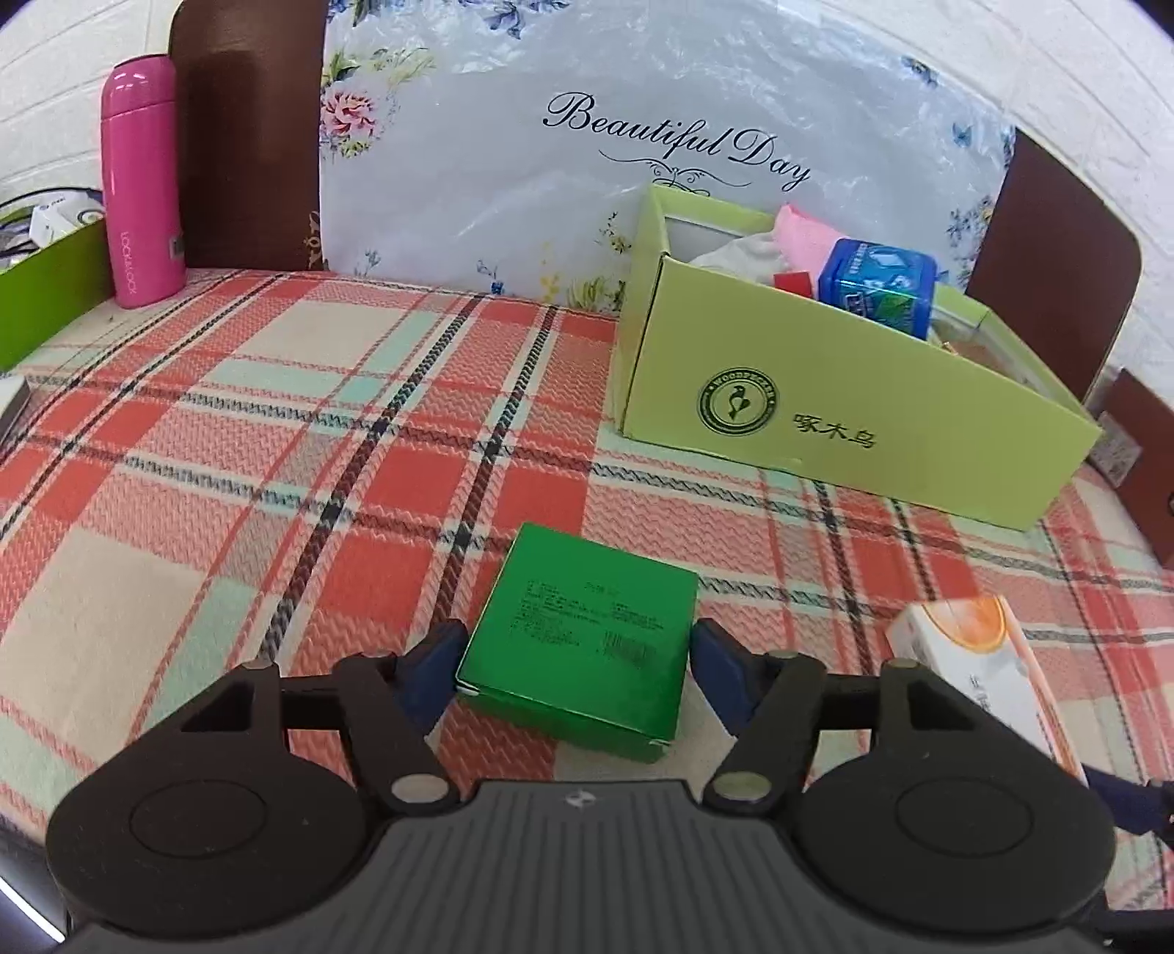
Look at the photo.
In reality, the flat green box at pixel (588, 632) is 5.9 cm wide.
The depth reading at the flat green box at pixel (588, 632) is 14.8 cm.
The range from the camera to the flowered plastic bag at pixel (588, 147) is 29.3 cm.
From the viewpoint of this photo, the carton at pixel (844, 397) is 21.7 cm away.
